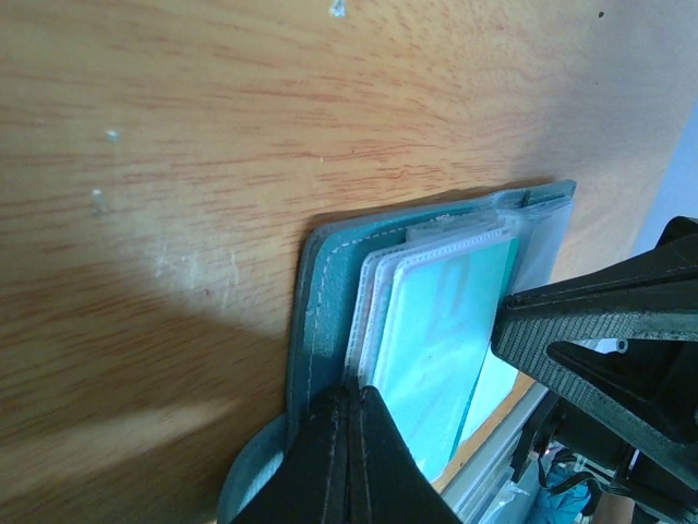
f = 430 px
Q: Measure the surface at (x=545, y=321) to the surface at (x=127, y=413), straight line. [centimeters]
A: Approx. 10.7 cm
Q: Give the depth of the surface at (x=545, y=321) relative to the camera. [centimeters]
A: Approx. 12.1 cm
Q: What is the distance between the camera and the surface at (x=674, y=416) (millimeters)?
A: Approx. 130 mm
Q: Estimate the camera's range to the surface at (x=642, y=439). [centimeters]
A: Approx. 12.5 cm
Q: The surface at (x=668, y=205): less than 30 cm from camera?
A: Nope
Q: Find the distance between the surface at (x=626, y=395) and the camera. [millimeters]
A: Approx. 136 mm
